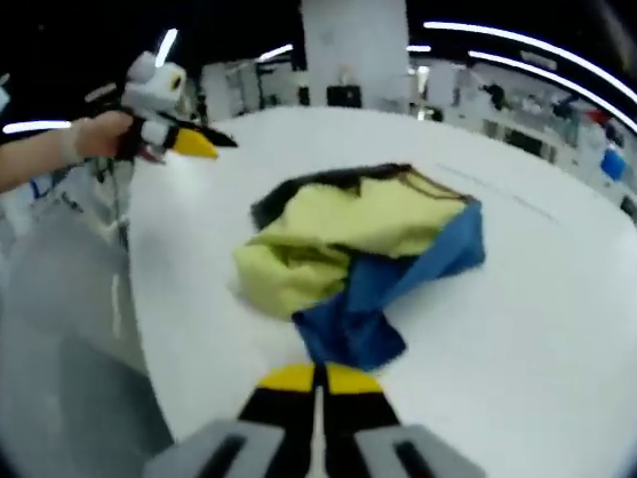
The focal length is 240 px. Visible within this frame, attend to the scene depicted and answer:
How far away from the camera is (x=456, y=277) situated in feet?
0.693

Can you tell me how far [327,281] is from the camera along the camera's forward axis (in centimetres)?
19.7

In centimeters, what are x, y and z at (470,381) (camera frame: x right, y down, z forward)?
(11.3, 10.3, 12.7)

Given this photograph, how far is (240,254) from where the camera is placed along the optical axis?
210mm

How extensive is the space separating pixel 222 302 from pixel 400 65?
344.8 centimetres

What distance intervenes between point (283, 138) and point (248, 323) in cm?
64.8

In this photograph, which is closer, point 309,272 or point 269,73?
point 309,272

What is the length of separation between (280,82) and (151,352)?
6.161 m

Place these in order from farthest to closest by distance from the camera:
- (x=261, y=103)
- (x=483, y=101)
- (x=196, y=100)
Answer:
(x=261, y=103), (x=196, y=100), (x=483, y=101)

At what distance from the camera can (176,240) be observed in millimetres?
306

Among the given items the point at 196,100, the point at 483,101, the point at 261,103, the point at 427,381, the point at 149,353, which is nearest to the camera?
the point at 427,381

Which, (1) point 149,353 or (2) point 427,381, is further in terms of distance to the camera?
(1) point 149,353

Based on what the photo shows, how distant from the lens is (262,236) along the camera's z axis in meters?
0.226

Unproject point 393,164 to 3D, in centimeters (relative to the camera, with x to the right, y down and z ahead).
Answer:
(13.9, -13.9, 41.3)

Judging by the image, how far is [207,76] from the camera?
4415 millimetres

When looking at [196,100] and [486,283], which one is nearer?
[486,283]

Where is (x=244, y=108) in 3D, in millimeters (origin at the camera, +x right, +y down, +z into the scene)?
(-1874, -3376, 5275)

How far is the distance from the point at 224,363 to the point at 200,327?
0.154ft

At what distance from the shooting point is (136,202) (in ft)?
1.528

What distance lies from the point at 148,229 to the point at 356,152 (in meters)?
0.467

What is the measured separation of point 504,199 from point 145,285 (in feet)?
1.889

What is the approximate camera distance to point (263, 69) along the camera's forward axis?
192.04 inches

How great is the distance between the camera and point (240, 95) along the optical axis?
511.3 centimetres
